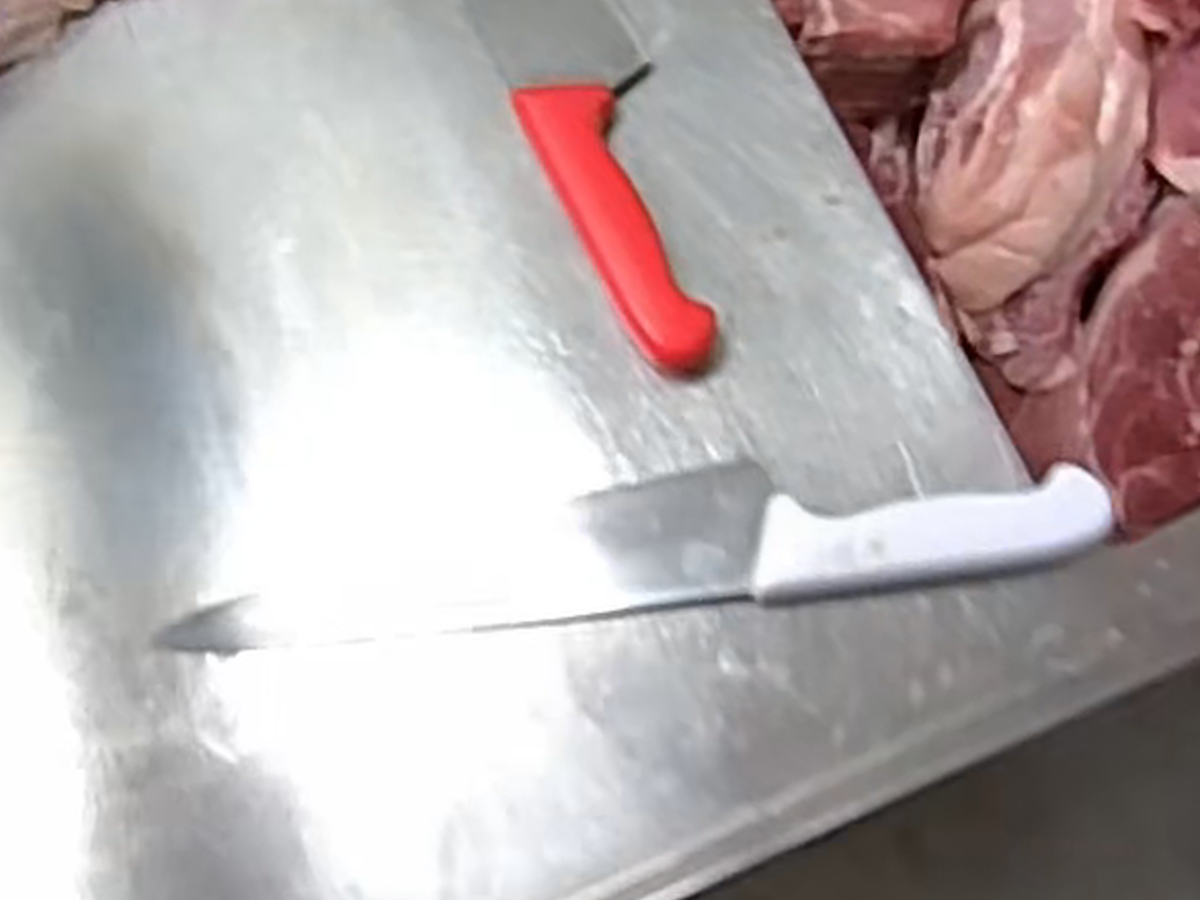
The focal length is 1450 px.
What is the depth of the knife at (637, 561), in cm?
57.1
